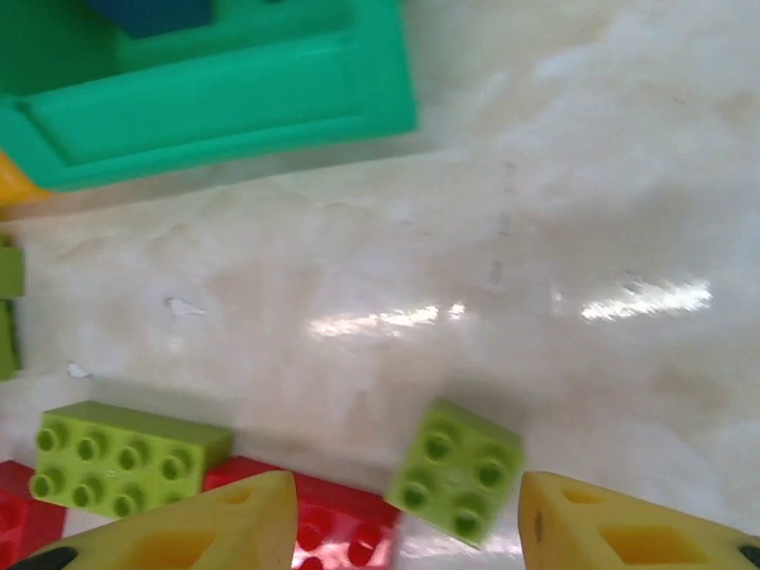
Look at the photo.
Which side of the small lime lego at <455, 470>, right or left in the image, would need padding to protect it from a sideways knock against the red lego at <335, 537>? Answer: Left
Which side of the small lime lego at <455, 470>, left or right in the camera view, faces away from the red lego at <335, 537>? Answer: Right
